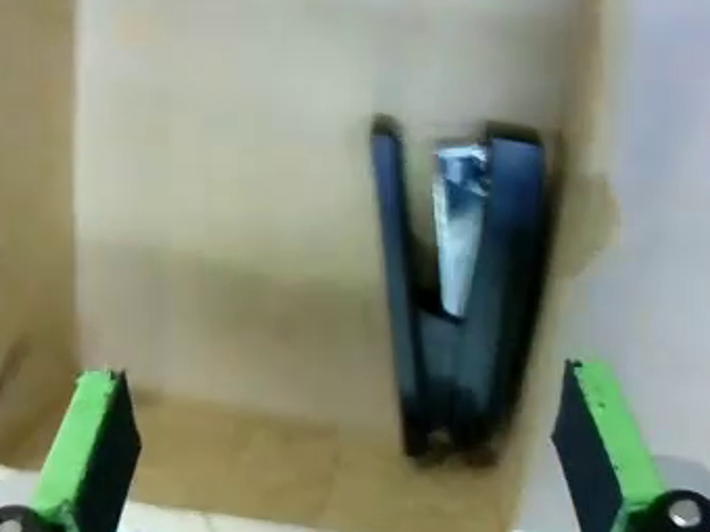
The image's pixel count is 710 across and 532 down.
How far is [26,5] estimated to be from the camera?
0.23 meters

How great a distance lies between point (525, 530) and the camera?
0.31 metres

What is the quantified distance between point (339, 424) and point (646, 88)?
0.17 metres

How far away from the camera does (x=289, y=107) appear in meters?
0.27

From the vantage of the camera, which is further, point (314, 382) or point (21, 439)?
point (314, 382)

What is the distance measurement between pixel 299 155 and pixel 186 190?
46 mm

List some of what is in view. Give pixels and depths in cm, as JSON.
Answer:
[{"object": "box", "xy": [13, 99], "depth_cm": 23.9}, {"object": "black stapler", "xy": [456, 295], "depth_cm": 25.7}]

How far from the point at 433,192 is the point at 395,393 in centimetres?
8.1

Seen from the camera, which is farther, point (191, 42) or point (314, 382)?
point (314, 382)

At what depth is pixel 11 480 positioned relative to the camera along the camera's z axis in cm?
23.9

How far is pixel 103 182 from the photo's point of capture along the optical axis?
0.936 ft

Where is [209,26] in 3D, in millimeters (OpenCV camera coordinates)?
(-52, -86, 259)

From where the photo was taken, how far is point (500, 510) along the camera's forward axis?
0.806 ft

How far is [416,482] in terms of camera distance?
0.27 meters

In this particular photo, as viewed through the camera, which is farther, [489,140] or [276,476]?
[276,476]

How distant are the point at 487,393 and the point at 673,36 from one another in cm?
13.8

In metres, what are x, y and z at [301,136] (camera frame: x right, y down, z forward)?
(-0.019, -0.046, 0.268)

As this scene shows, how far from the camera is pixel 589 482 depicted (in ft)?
0.39
